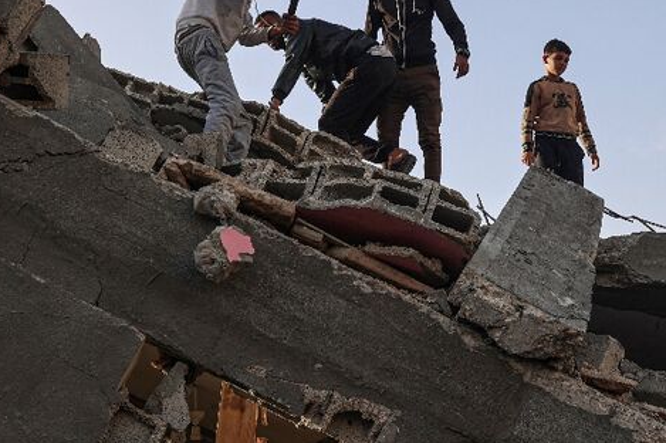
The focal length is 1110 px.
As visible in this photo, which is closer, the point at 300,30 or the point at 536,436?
the point at 536,436

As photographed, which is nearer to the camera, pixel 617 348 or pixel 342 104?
pixel 617 348

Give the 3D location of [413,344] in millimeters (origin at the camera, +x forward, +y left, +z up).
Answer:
(4996, -365, -552)

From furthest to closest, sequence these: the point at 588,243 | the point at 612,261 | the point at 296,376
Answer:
the point at 612,261, the point at 588,243, the point at 296,376

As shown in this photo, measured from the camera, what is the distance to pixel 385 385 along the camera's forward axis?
493 cm

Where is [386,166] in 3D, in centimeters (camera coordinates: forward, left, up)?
(813, -40, 40)

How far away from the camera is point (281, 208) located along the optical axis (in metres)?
5.23

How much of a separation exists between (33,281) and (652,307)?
4.70 metres

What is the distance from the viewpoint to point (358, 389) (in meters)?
4.91

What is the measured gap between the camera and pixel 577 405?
5014 millimetres

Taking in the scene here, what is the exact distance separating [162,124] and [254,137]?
2.02 ft

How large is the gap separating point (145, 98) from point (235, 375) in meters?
3.06

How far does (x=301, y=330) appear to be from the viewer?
495 centimetres

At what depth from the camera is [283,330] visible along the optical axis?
495cm

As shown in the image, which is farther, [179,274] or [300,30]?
[300,30]

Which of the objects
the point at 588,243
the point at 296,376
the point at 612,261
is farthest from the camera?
the point at 612,261

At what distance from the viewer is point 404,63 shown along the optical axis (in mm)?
8421

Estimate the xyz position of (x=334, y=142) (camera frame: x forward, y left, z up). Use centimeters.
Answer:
(786, -1, 56)

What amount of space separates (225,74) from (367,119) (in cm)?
190

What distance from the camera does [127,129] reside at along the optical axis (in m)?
5.75

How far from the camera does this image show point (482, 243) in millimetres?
5465

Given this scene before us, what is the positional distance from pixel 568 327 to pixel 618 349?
2.79ft

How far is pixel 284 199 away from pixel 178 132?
1.75 metres
